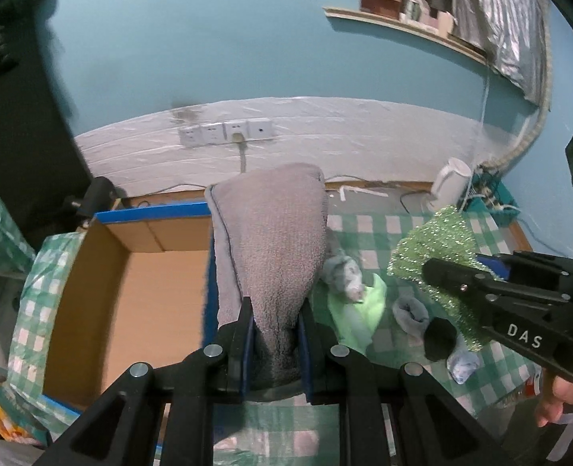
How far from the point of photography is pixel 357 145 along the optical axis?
90.4 cm

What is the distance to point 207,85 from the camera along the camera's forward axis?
67.0 centimetres

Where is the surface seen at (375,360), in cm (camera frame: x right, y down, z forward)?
(13.0, 18.1, 30.2)

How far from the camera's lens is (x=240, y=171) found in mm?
968

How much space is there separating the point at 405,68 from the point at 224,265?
902mm

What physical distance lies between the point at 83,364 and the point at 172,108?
0.81m

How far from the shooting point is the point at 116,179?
901 millimetres

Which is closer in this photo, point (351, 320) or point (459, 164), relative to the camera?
point (351, 320)

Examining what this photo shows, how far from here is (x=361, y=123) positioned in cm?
82.8

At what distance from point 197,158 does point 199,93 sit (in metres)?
0.28

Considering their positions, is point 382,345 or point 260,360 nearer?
point 260,360

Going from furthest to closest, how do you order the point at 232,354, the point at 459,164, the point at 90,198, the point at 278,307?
the point at 459,164 > the point at 90,198 > the point at 278,307 > the point at 232,354

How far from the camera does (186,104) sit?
71.2 centimetres

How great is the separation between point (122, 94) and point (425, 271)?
0.97m

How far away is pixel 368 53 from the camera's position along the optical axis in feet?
2.00

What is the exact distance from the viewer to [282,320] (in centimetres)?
10.4

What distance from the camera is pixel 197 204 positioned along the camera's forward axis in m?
0.32

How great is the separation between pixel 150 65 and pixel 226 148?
43.8cm

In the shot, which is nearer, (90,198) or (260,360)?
(260,360)

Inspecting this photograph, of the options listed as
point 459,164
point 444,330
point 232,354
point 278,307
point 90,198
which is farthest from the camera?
point 459,164

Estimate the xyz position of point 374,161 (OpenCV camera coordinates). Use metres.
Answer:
(0.378, -0.306, 0.969)

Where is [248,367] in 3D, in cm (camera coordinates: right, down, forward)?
(-1.3, 4.7, 7.6)

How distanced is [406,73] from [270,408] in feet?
3.25
